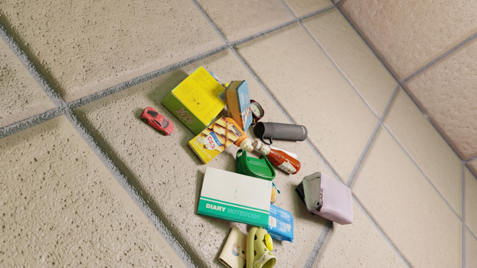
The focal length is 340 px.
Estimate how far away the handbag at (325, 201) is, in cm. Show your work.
Opposite edges: (296, 188), (353, 219)
Physical size across the line of sight ~ 23.8 cm
Size in pixels = sqrt((353 - 296)**2 + (219 - 188)**2) = 65 px
Distance = focal length * physical size / size in pixels = 340 * 23.8 / 65 = 124.5 cm
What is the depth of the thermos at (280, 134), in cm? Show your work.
Opposite edges: (253, 132), (307, 134)
Physical size across the line of sight ~ 21.1 cm
Size in pixels = sqrt((307 - 253)**2 + (134 - 132)**2) = 54 px
Distance = focal length * physical size / size in pixels = 340 * 21.1 / 54 = 132.9 cm
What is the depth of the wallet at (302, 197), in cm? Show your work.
Opposite edges: (301, 182), (313, 215)
Physical size across the line of sight ~ 13.4 cm
Size in pixels = sqrt((313 - 301)**2 + (215 - 182)**2) = 35 px
Distance = focal length * physical size / size in pixels = 340 * 13.4 / 35 = 130.2 cm
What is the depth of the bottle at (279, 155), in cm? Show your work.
Opposite edges: (252, 144), (300, 168)
Physical size across the line of sight ~ 19.3 cm
Size in pixels = sqrt((300 - 252)**2 + (168 - 144)**2) = 54 px
Distance = focal length * physical size / size in pixels = 340 * 19.3 / 54 = 121.5 cm
